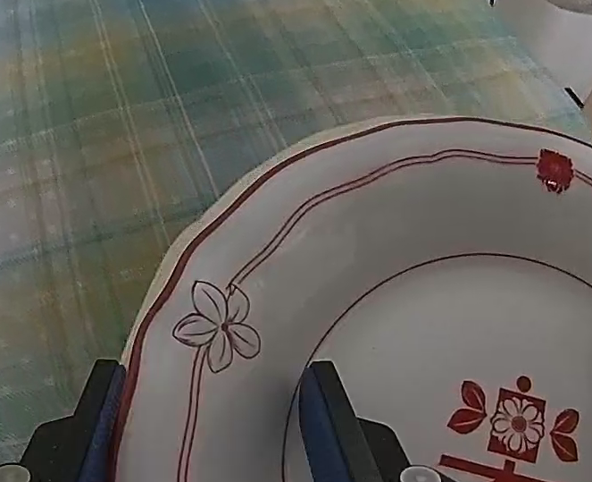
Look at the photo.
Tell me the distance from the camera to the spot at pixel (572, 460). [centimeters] 12.7 centimetres.
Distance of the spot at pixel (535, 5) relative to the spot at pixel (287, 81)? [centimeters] 92.0 centimetres.
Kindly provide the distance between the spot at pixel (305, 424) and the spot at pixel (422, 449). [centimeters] 3.4 centimetres.
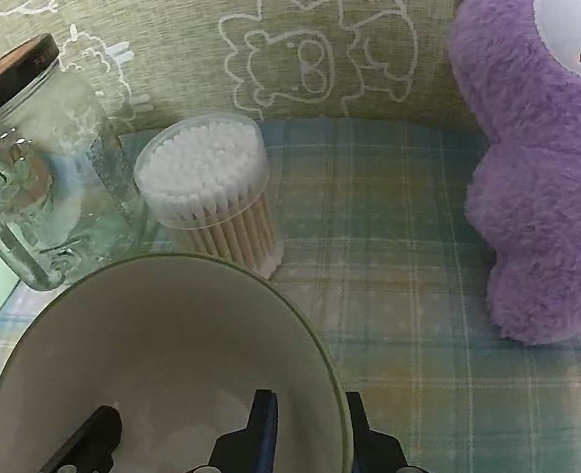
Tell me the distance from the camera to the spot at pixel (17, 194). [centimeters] 14.1 centimetres.
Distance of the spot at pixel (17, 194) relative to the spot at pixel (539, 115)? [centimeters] 22.0 centimetres.
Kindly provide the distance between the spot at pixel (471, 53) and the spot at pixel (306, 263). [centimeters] 13.3 centimetres.
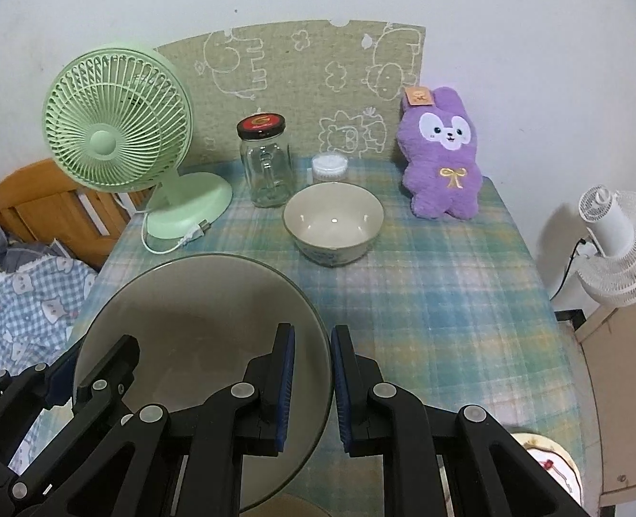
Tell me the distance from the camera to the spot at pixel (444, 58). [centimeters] 37.8 centimetres.
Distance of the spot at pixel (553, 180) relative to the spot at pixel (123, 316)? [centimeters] 79.9 centimetres.
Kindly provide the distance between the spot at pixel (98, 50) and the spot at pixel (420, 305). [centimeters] 48.0 centimetres.
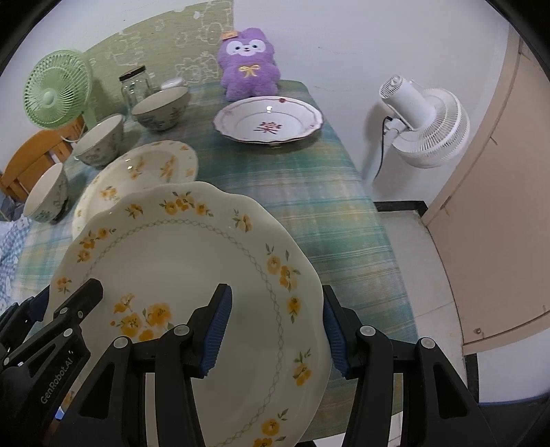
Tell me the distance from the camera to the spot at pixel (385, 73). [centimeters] 45.9 centimetres.
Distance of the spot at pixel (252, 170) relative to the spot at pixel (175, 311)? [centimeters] 20.7 centimetres.
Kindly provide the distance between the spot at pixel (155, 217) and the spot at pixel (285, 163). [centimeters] 19.2 centimetres.
